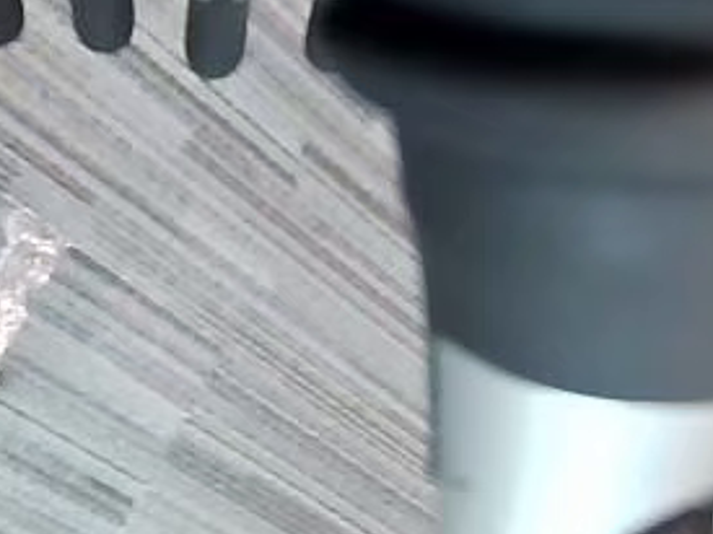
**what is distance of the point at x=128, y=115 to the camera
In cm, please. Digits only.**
59.7

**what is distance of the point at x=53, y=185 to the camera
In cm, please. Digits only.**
56.5

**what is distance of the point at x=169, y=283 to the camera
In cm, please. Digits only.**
62.8

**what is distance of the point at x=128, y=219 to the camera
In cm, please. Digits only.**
60.4

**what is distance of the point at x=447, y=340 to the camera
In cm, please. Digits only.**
7.2

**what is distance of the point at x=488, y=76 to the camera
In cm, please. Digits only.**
4.7

